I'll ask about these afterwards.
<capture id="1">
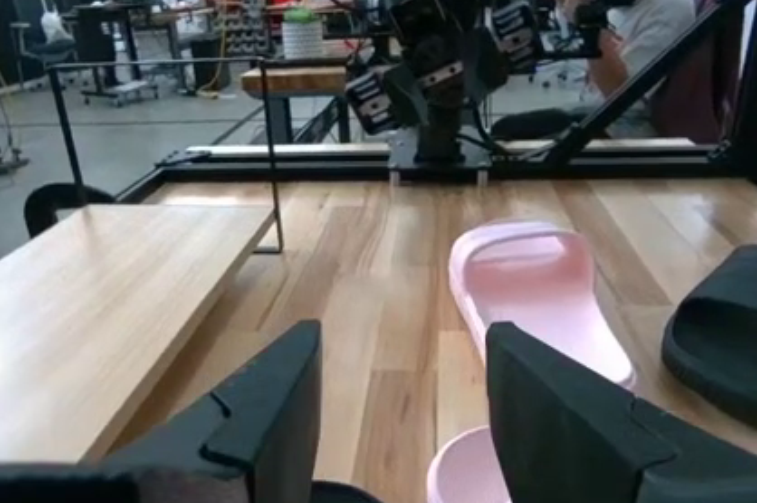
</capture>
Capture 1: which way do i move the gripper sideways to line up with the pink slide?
Right.
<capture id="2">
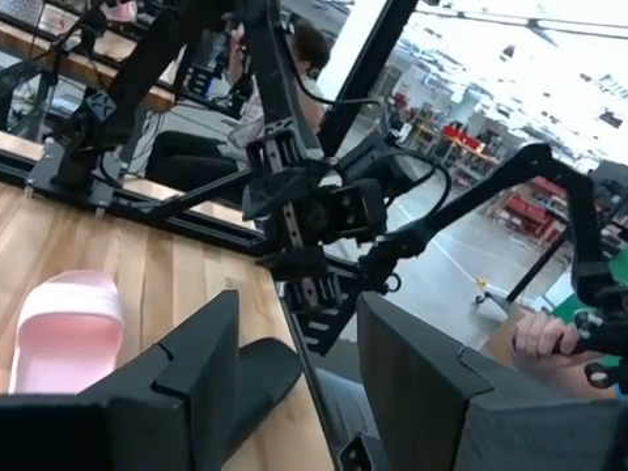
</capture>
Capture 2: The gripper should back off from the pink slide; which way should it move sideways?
Right.
